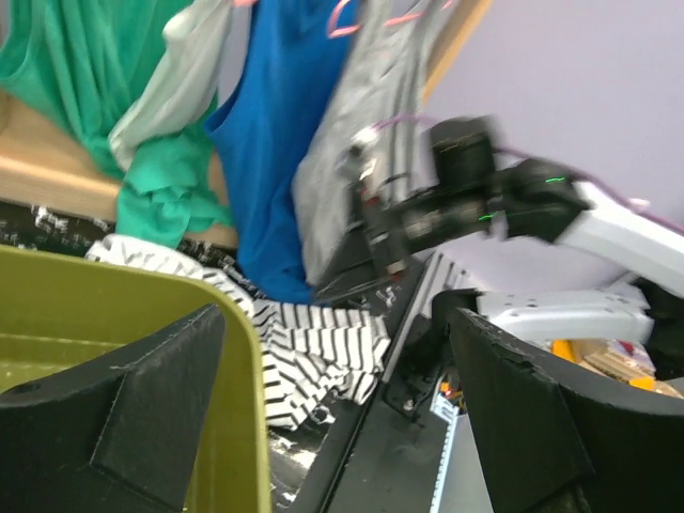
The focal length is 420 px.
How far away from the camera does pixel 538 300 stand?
21.21 inches

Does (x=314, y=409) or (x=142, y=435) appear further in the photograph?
(x=314, y=409)

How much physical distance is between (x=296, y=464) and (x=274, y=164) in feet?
1.231

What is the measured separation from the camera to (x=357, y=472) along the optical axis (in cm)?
49.4

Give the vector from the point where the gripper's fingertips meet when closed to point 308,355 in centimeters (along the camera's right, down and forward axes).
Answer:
(-4.4, 10.3, 39.0)

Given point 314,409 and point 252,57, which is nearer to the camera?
point 252,57

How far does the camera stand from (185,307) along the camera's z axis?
37.0cm

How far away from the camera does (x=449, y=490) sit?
1.762 ft

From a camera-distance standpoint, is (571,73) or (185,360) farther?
(571,73)

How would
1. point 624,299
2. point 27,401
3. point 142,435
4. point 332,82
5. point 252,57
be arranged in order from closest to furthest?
point 27,401
point 142,435
point 252,57
point 624,299
point 332,82

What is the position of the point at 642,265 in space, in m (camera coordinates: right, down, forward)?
(0.320, 0.005, 0.441)

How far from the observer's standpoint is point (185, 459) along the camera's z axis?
11.2cm

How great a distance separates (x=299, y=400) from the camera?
0.507 meters

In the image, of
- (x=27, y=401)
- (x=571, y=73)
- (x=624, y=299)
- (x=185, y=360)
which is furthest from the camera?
(x=571, y=73)

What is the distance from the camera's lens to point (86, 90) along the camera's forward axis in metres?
0.483

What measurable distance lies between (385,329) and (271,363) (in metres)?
0.253

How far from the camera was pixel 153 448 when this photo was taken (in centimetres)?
9.2

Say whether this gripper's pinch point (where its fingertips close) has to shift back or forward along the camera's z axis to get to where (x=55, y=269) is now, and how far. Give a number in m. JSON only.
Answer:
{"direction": "forward", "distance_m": 0.169}

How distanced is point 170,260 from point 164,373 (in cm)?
44.1

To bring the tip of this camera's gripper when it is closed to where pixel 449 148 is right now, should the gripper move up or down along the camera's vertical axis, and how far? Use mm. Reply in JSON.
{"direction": "up", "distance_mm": 126}

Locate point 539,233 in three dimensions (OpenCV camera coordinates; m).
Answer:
(0.199, -0.027, 0.422)

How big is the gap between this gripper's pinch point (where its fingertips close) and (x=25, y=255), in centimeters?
28.2

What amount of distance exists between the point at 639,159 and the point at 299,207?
556 mm

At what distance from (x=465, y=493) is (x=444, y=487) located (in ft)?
0.118

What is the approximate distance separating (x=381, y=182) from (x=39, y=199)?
427mm

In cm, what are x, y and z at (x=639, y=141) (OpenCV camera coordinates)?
(47.0, -18.9, 65.3)

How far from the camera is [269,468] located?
45.2 cm
